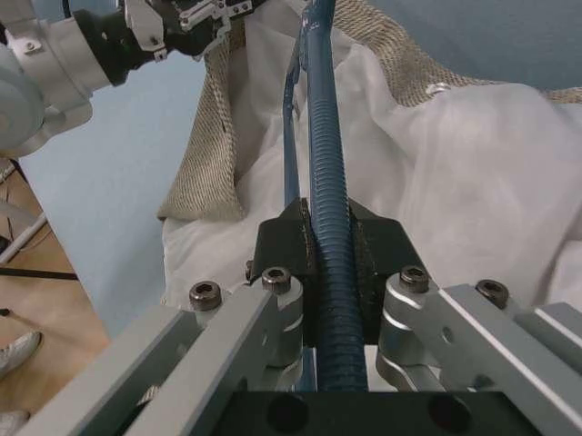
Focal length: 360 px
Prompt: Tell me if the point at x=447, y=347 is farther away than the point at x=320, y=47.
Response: no

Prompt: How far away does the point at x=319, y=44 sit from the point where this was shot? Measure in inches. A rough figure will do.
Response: roughly 8 in

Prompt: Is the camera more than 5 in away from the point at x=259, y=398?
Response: no

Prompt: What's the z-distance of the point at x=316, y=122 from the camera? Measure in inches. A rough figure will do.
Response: roughly 7 in

